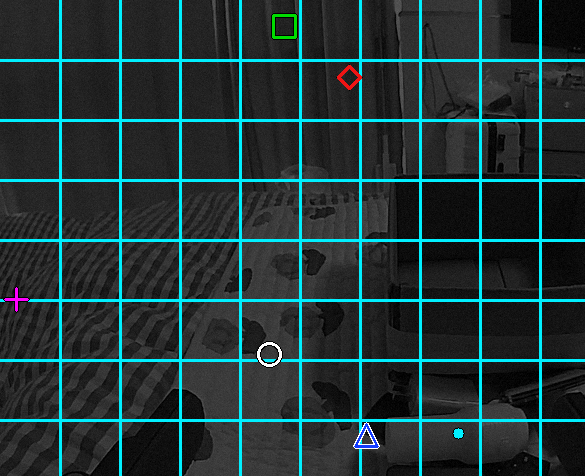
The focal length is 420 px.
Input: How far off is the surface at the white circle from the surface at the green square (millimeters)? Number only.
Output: 2123
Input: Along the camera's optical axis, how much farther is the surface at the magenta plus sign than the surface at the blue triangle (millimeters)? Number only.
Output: 167
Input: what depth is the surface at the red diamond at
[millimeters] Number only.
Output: 2127
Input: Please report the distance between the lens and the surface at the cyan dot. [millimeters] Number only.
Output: 238
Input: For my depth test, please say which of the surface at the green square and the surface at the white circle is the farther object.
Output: surface at the green square
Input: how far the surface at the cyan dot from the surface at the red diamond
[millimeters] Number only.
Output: 2139
